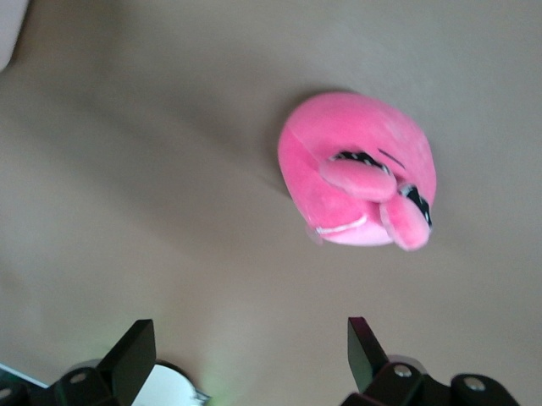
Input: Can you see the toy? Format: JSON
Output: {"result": true}
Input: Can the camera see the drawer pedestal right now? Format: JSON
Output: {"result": false}
